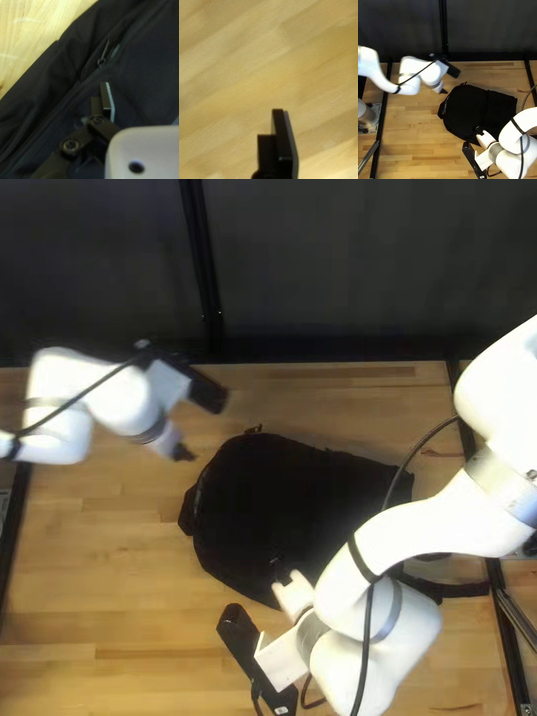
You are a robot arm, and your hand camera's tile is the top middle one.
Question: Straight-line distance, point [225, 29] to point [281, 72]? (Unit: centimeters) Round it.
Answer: 7

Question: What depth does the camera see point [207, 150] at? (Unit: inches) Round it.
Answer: 14

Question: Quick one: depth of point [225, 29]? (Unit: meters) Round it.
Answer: 0.33

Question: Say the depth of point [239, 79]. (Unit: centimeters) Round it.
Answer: 34

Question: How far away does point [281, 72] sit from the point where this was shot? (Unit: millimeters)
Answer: 332

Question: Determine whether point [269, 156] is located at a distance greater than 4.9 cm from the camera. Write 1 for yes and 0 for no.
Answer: 1

